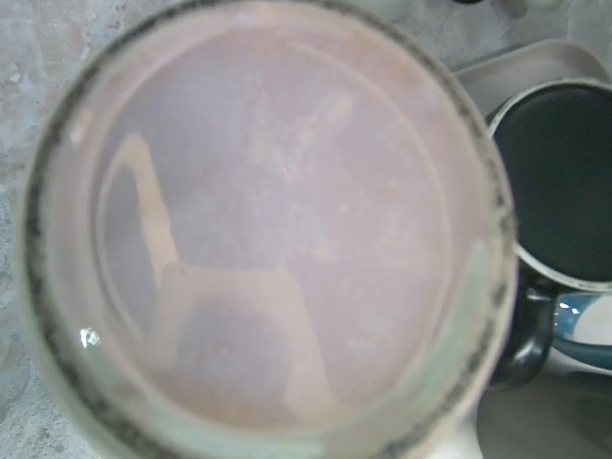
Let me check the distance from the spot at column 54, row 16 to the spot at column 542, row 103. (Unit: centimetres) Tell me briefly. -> Roughly 32.4 cm.
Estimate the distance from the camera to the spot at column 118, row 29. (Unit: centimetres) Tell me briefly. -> It's roughly 24.1 cm from the lens.
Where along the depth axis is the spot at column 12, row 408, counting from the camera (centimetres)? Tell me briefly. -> 17.2 cm or so.
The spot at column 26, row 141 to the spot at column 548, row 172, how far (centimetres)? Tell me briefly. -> Approximately 30.4 cm.
